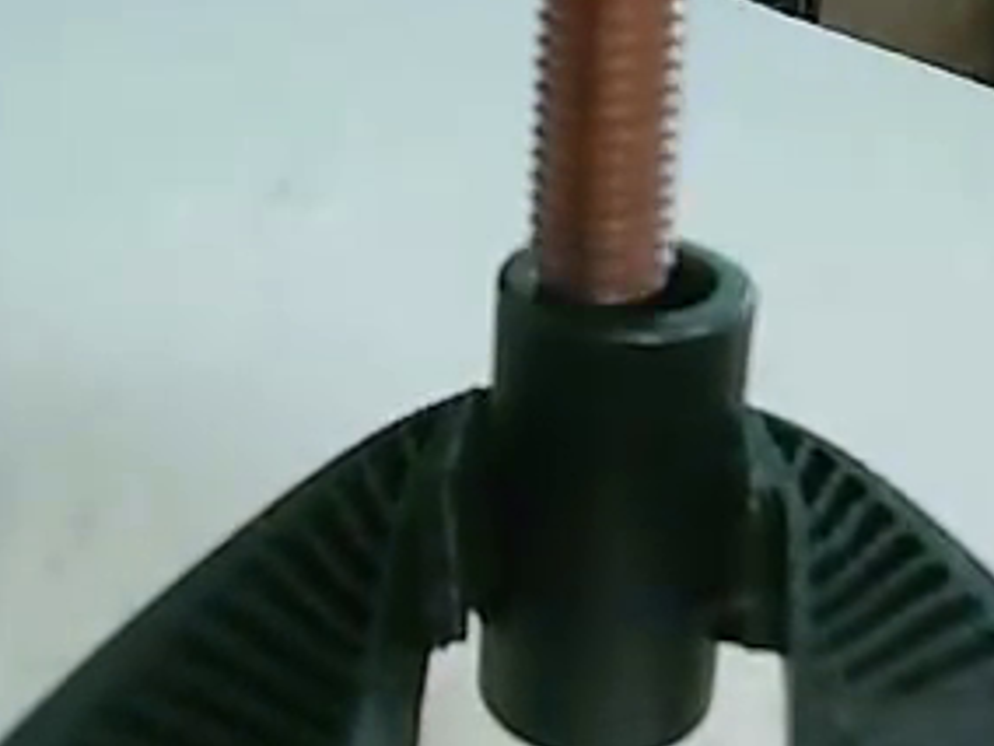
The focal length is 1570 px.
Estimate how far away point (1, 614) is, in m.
0.290
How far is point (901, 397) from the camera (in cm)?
37.5
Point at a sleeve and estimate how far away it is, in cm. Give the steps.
Location: (614, 597)
Endpoints: (463, 502), (750, 502)
Apparent size = 750 - 463 = 287 px
Real size: about 2.3 cm
Depth = focal length * real size / apparent size = 1570 * 2.3 / 287 = 12.6 cm
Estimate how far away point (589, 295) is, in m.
0.119
